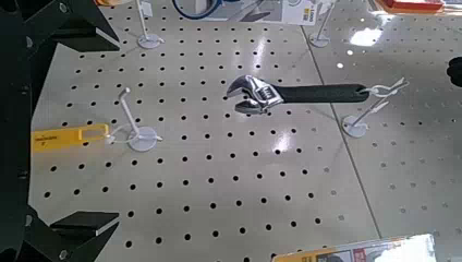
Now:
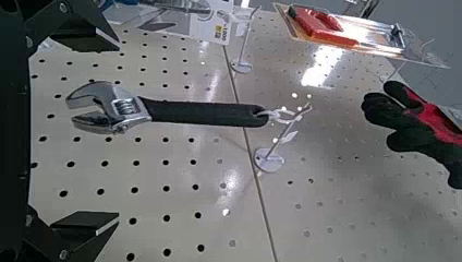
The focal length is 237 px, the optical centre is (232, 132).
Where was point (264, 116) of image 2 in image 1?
[365, 92]
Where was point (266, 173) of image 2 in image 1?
[353, 138]
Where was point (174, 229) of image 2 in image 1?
[289, 182]
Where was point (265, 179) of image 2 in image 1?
[353, 143]
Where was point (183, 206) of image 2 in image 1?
[292, 165]
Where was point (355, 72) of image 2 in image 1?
[435, 32]
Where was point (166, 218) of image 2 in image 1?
[281, 174]
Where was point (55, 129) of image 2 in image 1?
[188, 110]
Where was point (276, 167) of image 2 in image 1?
[362, 133]
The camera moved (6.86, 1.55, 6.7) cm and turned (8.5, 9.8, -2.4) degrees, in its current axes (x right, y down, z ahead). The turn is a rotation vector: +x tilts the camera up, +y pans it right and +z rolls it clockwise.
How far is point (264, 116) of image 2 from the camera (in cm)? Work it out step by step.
Match in image 1: (365, 92)
Lens distortion: small
Corrected for the turn = (365, 92) rotated by (-8.5, -9.8, 2.4) degrees = (315, 134)
Disparity in x = 315 - 264 = 51 px
Pixels from centre = 315 - 232 = 83 px
Depth = (focal length * move right - pixels from centre * move ahead) / disparity = (237 * 6.86 - 83 * 6.7) / 51 = (1625.82 - 556.1) / 51 = 1069.72 / 51 = 21.0 cm
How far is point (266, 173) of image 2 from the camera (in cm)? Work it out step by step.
Match in image 1: (353, 138)
Lens distortion: small
Corrected for the turn = (353, 138) rotated by (-8.5, -9.8, 2.4) degrees = (306, 176)
Disparity in x = 306 - 266 = 40 px
Pixels from centre = 306 - 232 = 74 px
Depth = (focal length * move right - pixels from centre * move ahead) / disparity = (237 * 6.86 - 74 * 6.7) / 40 = (1625.82 - 495.8) / 40 = 1130.02 / 40 = 28.3 cm
